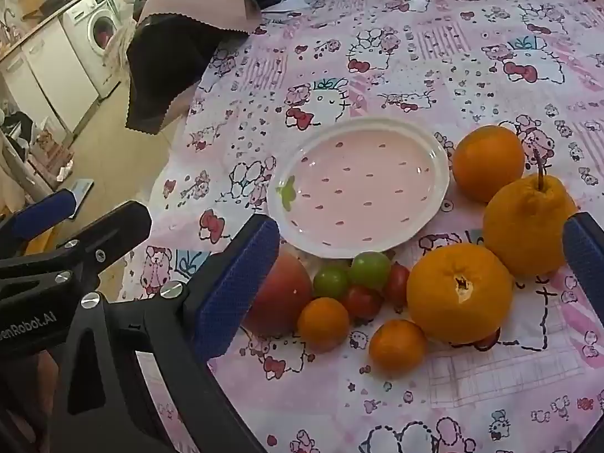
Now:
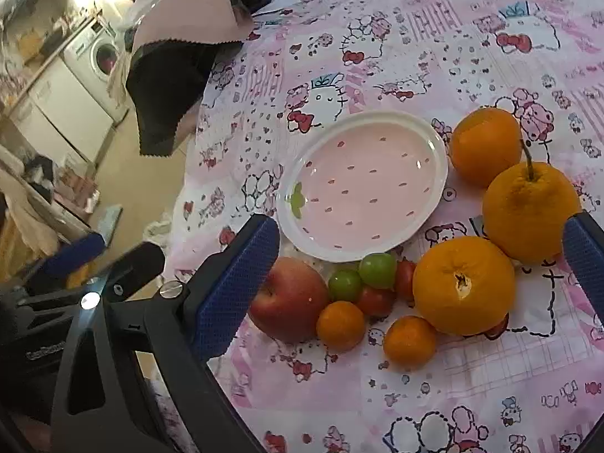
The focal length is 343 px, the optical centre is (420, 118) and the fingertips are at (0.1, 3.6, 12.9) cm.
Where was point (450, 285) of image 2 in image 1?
[450, 287]
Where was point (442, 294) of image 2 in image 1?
[440, 296]
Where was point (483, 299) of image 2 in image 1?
[483, 305]
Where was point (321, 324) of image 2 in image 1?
[303, 319]
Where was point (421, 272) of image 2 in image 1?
[417, 274]
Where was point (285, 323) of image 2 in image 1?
[263, 315]
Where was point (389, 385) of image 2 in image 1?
[370, 391]
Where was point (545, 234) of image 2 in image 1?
[546, 246]
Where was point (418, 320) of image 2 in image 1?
[409, 324]
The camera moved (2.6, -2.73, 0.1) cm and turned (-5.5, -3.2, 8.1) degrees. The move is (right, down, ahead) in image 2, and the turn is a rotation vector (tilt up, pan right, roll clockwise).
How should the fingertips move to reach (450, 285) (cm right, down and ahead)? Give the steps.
Match in image 1: (450, 287)
Lens distortion: noticeable, but triangulation still works here
Without the rotation = (450, 287) rotated by (5.5, 3.2, -8.1) degrees = (488, 242)
Parallax in y = 242 − 285 = -43 px
Pixels from centre = 242 − 118 = 124 px
Depth = (focal length × move down − pixels from centre × move ahead) ÷ parallax = (343 × (-2.73) − 124 × 0.1) ÷ (-43) = (-936.39 − 12.4) ÷ (-43) = -948.79 ÷ (-43) = 22.1 cm
Right of the camera ≈ 2.1 cm
Down from the camera ≈ 11.8 cm
Offset = (right, down, depth) − fingertips = (2.1, 11.8, 22.1) − (0.1, 3.6, 12.9) = (2.0, 8.2, 9.2) cm
Would closing now pinch that exact spot? no
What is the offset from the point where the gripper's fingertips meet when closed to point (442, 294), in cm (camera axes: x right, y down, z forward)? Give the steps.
Match in image 1: (440, 296)
Lens distortion: noticeable, but triangulation still works here
Without the rotation = (440, 296) rotated by (5.5, 3.2, -8.1) degrees = (480, 252)
Parallax in y = 252 − 294 = -42 px
Pixels from centre = 252 − 118 = 134 px
Depth = (focal length × move down − pixels from centre × move ahead) ÷ parallax = (343 × (-2.73) − 134 × 0.1) ÷ (-42) = (-936.39 − 13.4) ÷ (-42) = -949.79 ÷ (-42) = 22.6 cm
Right of the camera ≈ 1.5 cm
Down from the camera ≈ 12.8 cm
Offset = (right, down, depth) − fingertips = (1.5, 12.8, 22.6) − (0.1, 3.6, 12.9) = (1.4, 9.2, 9.7) cm
Would closing now pinch that exact spot? no
